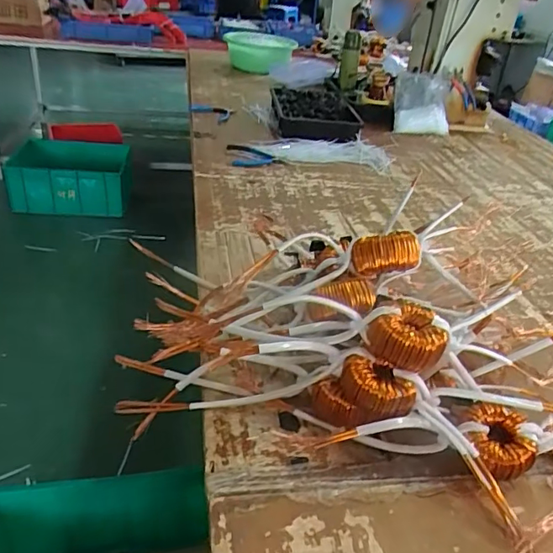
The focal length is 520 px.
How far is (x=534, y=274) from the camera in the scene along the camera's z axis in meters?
0.96

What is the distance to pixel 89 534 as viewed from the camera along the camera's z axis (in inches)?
44.26

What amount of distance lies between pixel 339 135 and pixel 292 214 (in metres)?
0.55

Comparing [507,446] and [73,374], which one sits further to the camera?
[73,374]

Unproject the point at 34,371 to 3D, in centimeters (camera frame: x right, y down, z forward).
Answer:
(-79.1, 31.2, 169.8)

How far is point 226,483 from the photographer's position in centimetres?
51.4

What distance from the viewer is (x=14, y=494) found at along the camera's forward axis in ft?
3.42

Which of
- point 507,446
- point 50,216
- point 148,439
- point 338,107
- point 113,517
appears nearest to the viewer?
point 507,446

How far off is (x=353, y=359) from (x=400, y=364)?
48 mm

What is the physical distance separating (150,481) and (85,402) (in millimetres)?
616

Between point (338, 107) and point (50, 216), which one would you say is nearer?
point (338, 107)

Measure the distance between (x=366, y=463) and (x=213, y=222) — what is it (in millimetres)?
586

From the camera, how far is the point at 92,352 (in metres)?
1.67

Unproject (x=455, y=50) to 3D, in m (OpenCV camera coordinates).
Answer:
(0.627, -0.789, 1.812)

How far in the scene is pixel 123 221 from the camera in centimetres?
263.5

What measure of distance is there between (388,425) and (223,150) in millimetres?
1021

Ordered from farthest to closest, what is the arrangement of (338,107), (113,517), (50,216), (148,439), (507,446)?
(50,216) → (338,107) → (148,439) → (113,517) → (507,446)

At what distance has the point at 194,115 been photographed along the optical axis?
1621mm

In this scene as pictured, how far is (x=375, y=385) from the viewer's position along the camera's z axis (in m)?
0.52

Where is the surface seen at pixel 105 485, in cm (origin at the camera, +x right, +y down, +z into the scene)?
(-36.3, 44.4, 110.1)

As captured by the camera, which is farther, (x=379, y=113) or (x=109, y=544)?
(x=379, y=113)

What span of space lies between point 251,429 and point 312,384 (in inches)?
3.46

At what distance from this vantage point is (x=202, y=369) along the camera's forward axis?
0.62 metres
